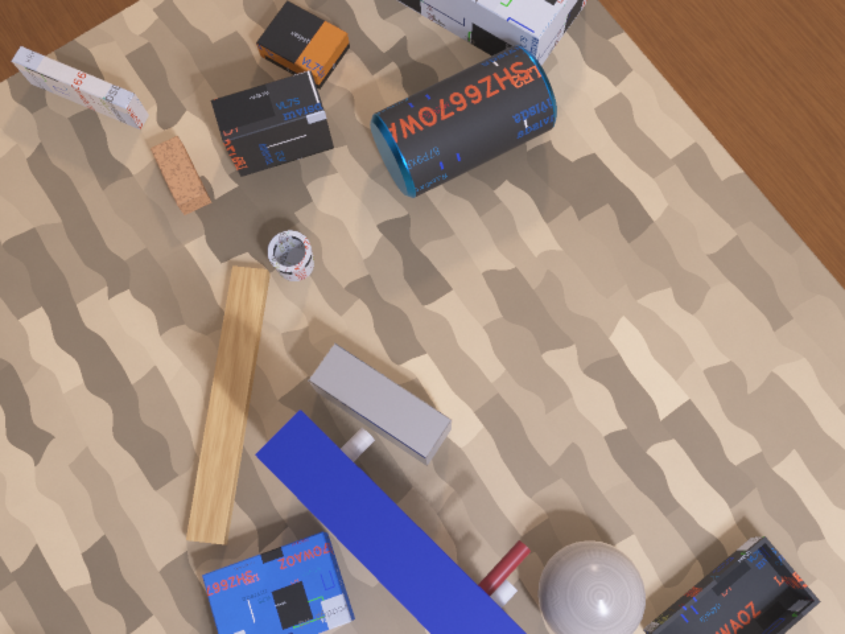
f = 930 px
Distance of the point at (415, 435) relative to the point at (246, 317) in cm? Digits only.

15.4

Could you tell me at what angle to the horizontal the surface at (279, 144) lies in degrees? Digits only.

90

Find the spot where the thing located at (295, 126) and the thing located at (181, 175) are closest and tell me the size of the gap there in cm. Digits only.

2.8

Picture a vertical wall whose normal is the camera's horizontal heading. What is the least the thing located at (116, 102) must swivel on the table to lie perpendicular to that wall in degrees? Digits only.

61

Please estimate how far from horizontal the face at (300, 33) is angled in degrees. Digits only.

0

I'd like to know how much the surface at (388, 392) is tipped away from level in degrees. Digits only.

0

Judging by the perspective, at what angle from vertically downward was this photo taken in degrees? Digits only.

15

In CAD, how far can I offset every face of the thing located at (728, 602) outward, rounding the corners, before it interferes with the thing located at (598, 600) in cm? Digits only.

1.1

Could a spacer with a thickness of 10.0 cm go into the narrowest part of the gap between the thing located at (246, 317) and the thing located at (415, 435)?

No

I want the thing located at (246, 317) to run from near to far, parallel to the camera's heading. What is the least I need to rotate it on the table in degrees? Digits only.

11

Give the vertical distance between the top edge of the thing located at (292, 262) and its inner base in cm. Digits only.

2.4

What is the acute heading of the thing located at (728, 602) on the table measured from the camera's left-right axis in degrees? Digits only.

38

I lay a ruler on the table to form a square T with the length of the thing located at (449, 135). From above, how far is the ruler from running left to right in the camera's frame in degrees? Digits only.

67

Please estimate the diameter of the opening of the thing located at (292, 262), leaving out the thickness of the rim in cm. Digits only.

2.3

